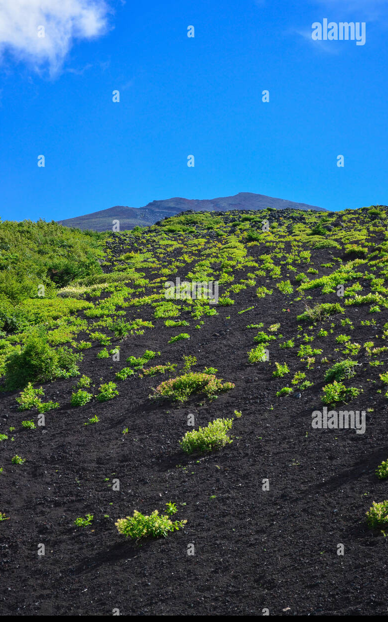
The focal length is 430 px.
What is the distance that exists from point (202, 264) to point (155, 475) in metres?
23.9

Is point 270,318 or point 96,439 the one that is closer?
point 96,439

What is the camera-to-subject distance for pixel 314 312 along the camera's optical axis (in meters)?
18.0

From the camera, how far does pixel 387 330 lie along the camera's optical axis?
48.9 ft

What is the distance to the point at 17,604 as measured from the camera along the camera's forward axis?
6645mm

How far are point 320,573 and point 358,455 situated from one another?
3.17m

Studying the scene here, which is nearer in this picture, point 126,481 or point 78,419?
point 126,481

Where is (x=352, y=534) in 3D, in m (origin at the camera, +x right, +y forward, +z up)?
(2.52, 6.77, -3.54)

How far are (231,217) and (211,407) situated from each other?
51.0 m

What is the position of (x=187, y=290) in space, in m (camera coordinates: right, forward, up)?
(-0.37, 25.32, 1.21)

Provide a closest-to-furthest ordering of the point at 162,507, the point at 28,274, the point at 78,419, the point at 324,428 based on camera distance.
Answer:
the point at 162,507
the point at 324,428
the point at 78,419
the point at 28,274

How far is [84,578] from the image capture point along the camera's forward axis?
22.9ft

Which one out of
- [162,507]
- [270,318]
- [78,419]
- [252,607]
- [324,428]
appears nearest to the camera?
[252,607]

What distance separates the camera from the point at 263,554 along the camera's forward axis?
6.82 metres

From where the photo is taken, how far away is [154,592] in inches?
253

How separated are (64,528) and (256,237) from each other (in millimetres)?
34850

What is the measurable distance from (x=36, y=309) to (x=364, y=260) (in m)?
20.5

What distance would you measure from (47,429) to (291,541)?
25.7ft

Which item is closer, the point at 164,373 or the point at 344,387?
the point at 344,387

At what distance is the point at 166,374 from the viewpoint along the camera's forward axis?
1457 cm

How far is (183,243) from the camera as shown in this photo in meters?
43.6

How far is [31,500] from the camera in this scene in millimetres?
9245

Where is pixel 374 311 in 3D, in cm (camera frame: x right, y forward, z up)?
(736, 1747, -2)
